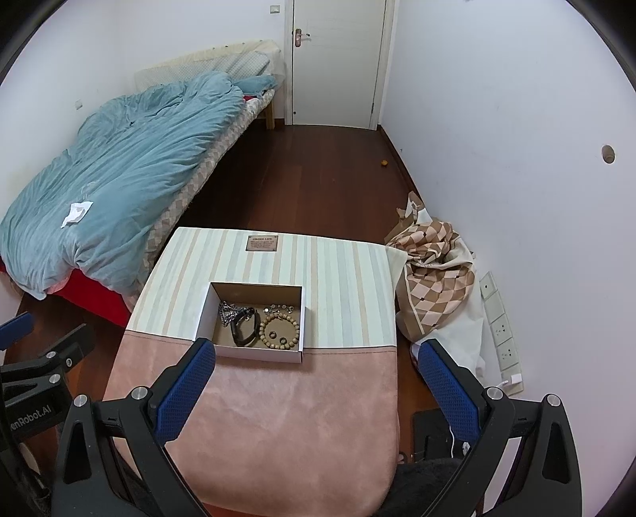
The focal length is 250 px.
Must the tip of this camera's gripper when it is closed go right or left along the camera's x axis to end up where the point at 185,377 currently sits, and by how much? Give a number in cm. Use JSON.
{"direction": "left", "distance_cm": 5.2}

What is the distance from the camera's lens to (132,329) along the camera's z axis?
417 millimetres

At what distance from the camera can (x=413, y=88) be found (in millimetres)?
1229

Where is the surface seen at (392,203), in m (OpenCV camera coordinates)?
(0.472, -0.417, 1.438)

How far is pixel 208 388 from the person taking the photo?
37.0 centimetres

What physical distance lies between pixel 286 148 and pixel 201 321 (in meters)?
1.786

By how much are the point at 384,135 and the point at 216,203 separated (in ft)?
5.396

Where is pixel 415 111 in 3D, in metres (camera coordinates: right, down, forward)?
(0.652, -1.047, 1.273)

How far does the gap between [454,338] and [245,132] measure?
2.344 metres

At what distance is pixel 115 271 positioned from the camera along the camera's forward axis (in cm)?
44.7

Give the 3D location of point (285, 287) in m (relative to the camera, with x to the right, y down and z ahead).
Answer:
(-0.055, 0.030, 0.430)

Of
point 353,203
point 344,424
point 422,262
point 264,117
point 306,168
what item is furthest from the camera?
point 264,117

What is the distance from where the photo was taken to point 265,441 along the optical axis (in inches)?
12.77

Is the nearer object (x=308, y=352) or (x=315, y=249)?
(x=308, y=352)

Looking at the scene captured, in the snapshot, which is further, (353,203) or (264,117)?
(264,117)

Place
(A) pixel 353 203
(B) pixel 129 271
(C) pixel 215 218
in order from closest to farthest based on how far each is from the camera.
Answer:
(B) pixel 129 271, (C) pixel 215 218, (A) pixel 353 203

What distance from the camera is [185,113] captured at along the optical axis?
3.059 ft

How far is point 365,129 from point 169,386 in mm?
2630

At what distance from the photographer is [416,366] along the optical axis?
797 millimetres

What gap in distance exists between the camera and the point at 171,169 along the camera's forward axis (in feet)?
2.063

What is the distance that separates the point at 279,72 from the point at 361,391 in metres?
2.311

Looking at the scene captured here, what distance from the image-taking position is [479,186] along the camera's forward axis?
0.766 m

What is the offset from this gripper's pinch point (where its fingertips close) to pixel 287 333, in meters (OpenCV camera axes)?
(-0.056, 0.081, 0.316)

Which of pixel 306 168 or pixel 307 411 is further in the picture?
pixel 306 168

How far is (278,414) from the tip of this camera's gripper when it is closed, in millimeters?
311

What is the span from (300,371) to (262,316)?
0.427 ft

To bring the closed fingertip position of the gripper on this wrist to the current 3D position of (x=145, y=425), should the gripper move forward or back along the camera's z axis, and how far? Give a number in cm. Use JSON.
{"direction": "back", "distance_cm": 8.0}
